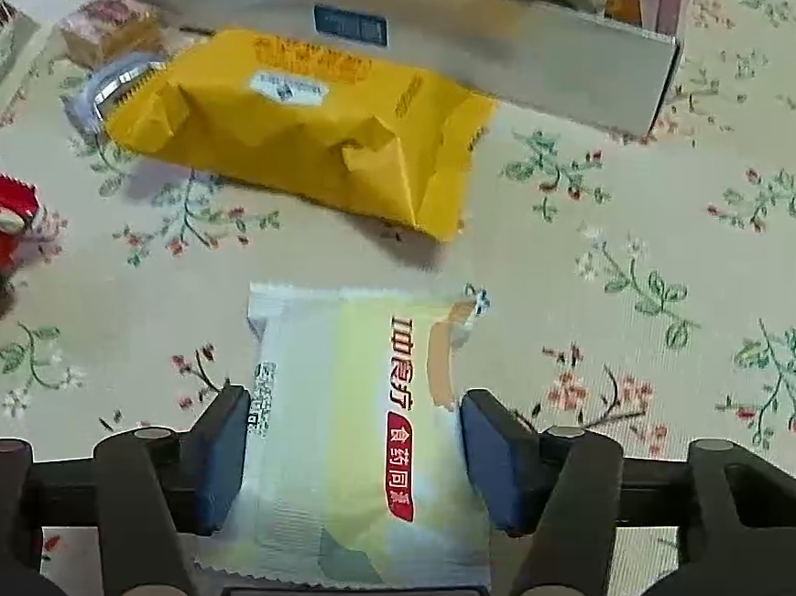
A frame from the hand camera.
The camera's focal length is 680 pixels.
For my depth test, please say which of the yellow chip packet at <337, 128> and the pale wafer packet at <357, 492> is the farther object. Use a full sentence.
Of the two, the yellow chip packet at <337, 128> and the pale wafer packet at <357, 492>, the farther is the yellow chip packet.

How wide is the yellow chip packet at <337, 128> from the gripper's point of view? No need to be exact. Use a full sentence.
A grasp on the yellow chip packet at <337, 128> requires a jaw opening of about 2 inches.

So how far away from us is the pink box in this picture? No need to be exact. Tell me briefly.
The pink box sits 9 inches from the camera.

